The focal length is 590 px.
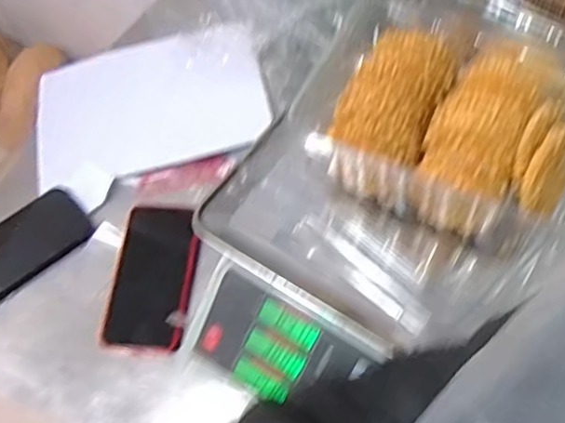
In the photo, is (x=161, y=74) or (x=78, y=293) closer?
(x=78, y=293)

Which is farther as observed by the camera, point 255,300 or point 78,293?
point 78,293

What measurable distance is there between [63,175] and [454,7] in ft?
1.578

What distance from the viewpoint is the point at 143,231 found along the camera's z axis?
643mm

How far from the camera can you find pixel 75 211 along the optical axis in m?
0.664

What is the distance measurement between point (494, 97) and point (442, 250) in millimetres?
137

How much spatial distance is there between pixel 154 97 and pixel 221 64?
0.088 meters

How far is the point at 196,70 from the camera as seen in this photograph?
71.6 centimetres

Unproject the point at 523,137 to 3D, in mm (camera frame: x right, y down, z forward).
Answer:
(180, -55, 430)

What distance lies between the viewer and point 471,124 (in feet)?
1.430

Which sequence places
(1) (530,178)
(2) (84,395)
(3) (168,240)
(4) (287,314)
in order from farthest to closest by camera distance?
(3) (168,240), (2) (84,395), (4) (287,314), (1) (530,178)

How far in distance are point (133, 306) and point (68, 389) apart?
10.0 centimetres

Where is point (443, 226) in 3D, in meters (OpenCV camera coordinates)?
(0.132, 0.013, 0.470)

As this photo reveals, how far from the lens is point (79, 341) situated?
0.588 meters

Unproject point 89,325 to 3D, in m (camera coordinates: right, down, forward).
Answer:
(-0.190, 0.116, 0.595)

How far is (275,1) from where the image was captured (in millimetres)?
645

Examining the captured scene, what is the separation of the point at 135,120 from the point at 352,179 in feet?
1.095

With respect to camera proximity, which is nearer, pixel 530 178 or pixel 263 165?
pixel 530 178

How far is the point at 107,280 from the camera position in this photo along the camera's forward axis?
2.028 feet

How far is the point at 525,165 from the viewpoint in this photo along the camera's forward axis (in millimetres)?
427

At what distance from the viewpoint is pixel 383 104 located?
0.446 meters

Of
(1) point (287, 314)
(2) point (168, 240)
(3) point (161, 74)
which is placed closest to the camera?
(1) point (287, 314)

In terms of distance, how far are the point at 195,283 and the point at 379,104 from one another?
28.6 centimetres
